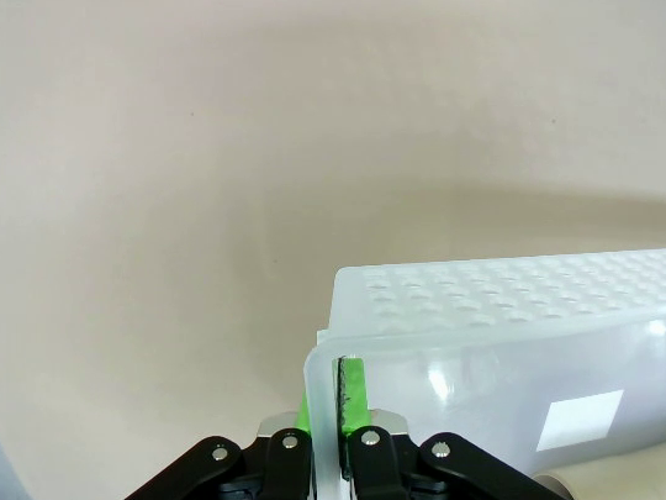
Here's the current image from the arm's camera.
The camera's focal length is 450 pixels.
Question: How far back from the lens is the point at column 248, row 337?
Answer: 10.3in

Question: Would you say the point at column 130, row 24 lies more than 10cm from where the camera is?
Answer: yep

